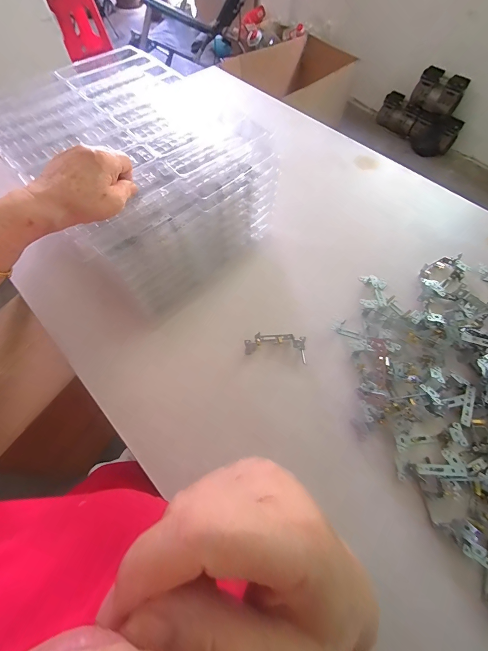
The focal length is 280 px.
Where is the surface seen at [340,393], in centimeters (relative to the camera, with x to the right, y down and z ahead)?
(16.1, 11.2, 47.4)

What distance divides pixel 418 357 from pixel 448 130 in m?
2.25

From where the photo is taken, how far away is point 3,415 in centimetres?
74.8

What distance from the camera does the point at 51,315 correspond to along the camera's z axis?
52.0 cm

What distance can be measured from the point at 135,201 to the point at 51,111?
30.6cm

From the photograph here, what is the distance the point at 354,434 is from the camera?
438 millimetres

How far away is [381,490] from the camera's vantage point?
0.40m

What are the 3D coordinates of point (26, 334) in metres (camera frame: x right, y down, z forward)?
(-0.635, 0.025, 0.830)

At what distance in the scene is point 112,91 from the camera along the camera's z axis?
1.836 feet

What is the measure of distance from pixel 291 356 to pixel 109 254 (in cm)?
33.3

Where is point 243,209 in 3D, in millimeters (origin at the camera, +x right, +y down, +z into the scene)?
(-1, -212, 520)

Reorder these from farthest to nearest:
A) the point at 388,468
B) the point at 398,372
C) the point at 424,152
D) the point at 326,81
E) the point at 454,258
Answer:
1. the point at 424,152
2. the point at 326,81
3. the point at 454,258
4. the point at 398,372
5. the point at 388,468

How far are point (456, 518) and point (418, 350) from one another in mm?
250

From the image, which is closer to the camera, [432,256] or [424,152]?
[432,256]

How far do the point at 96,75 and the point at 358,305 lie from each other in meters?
0.67

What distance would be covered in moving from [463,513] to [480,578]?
0.07 metres

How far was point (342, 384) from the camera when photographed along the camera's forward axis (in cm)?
48.2

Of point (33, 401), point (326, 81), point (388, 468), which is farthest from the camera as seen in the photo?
point (326, 81)

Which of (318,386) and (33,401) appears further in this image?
(33,401)

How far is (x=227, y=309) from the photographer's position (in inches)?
23.06

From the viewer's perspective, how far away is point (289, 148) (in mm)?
751

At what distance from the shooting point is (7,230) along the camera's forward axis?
286 millimetres
